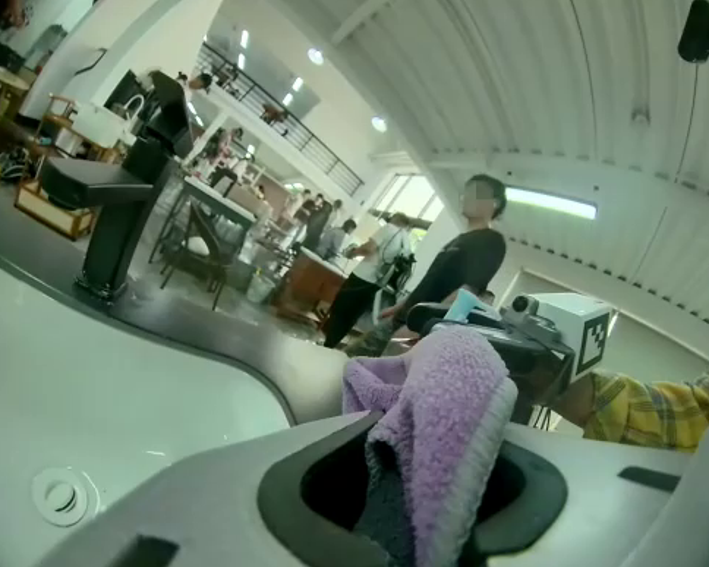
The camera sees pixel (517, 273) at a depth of 313.0 centimetres.
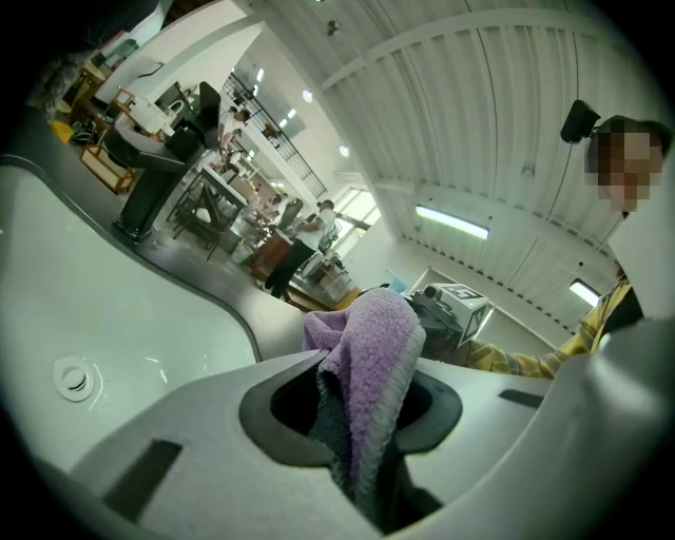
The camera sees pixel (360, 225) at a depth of 479.6 centimetres.
